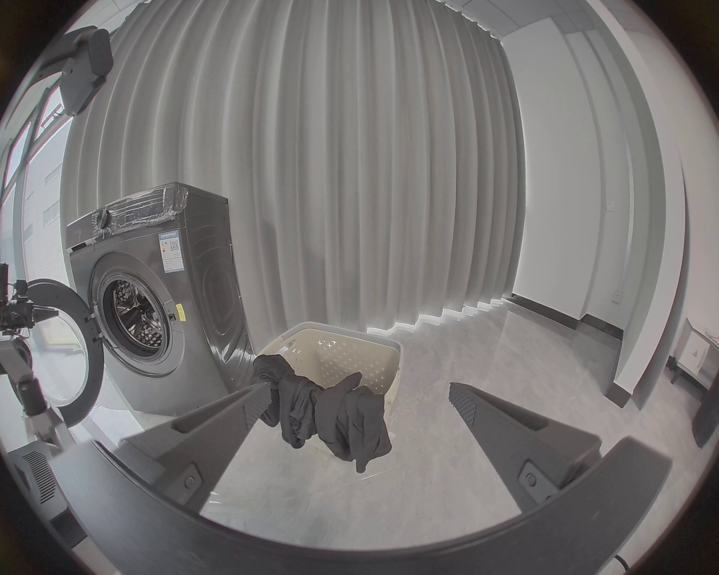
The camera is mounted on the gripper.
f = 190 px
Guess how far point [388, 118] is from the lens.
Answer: 831 millimetres
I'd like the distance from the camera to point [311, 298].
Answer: 1064 millimetres
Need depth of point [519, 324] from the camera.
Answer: 1271 millimetres
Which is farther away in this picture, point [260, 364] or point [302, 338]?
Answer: point [302, 338]
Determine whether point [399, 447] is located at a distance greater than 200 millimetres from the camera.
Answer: yep
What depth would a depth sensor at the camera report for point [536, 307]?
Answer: 1444 millimetres
